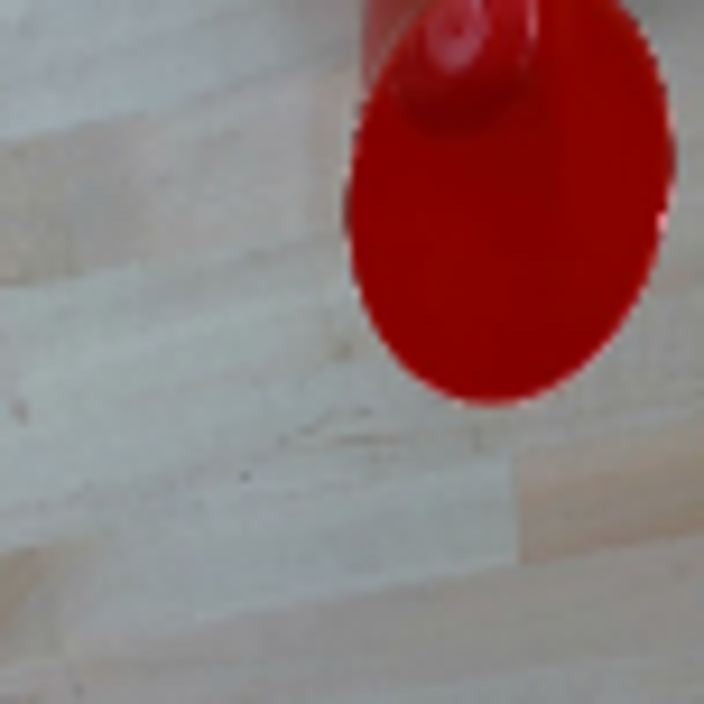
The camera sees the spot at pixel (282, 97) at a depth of 14 inches.
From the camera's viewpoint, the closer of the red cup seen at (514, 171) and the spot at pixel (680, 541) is the red cup seen at (514, 171).
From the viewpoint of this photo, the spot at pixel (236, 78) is 13 inches away.
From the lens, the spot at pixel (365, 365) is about 15 inches away.
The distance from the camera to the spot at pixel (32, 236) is 14 inches.
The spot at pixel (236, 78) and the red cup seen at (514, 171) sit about 3 inches from each other.
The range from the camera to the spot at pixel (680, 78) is 14 inches.
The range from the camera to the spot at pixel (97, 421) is 15 inches.
